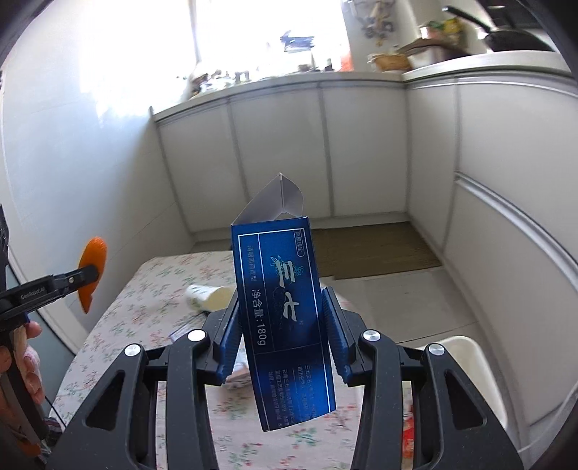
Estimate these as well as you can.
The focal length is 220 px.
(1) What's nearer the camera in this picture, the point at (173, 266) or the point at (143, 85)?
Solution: the point at (173, 266)
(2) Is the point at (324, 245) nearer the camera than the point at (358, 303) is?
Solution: no
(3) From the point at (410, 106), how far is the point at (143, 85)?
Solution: approx. 49.6 inches
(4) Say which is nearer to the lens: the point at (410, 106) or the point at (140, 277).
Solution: the point at (140, 277)
